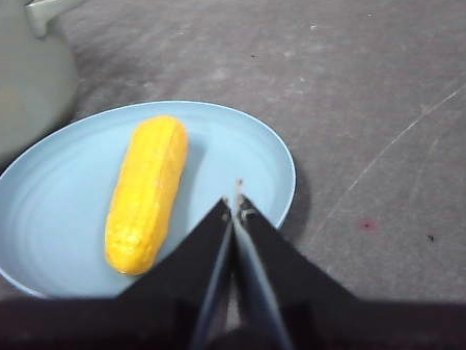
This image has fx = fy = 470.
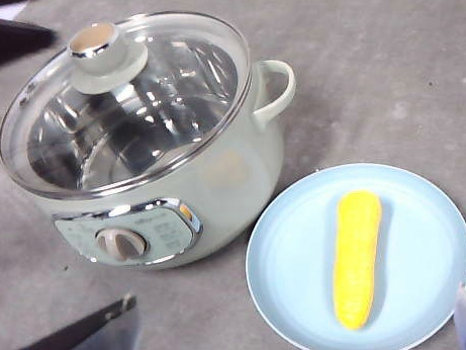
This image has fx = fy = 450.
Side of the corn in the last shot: right.
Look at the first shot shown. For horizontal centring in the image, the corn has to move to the right.
